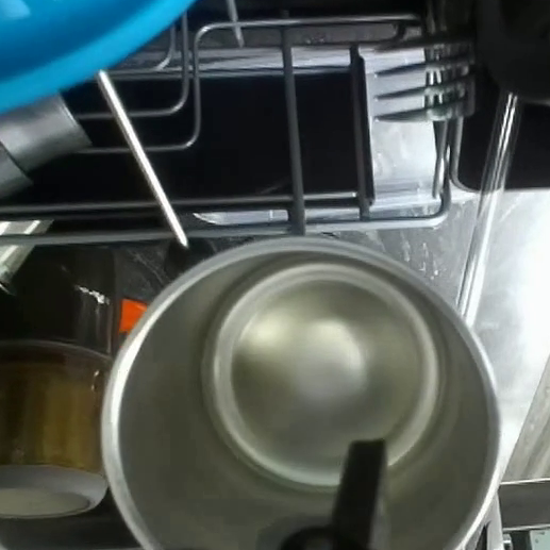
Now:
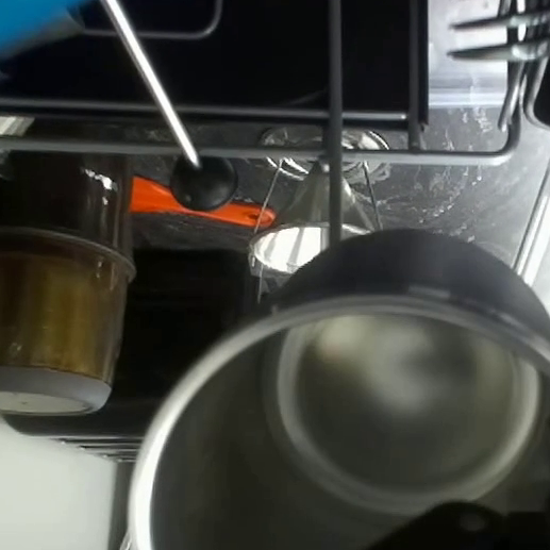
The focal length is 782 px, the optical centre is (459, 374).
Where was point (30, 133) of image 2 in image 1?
[46, 233]
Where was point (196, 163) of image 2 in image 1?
[185, 244]
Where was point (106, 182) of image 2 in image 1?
[99, 297]
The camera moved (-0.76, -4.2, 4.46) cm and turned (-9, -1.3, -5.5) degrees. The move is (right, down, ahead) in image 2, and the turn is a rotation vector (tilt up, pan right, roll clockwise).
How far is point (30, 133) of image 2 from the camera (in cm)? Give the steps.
Same point in image 1: (46, 233)
Lens distortion: small
Without the rotation = (46, 233) rotated by (9, 1.3, 5.5) degrees = (72, 64)
Parallax in y = 64 - 133 = -69 px
Pixels from centre = 64 - 374 = -310 px
Depth = (focal length · move down - pixels from centre · move ahead) / parallax = (782 · (-4.2) - (-310) · 4.46) / (-69) = (-3284.4 - (-1382.6)) / (-69) = -1901.8 / (-69) = 27.6 cm
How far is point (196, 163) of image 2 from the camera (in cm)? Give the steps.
Same point in image 1: (185, 244)
Lens distortion: small
Without the rotation = (185, 244) rotated by (9, 1.3, 5.5) degrees = (214, 89)
Parallax in y = 89 - 163 = -74 px
Pixels from centre = 89 - 374 = -285 px
Depth = (focal length · move down - pixels from centre · move ahead) / parallax = (782 · (-4.2) - (-285) · 4.46) / (-74) = (-3284.4 - (-1271.1)) / (-74) = -2013.3 / (-74) = 27.2 cm
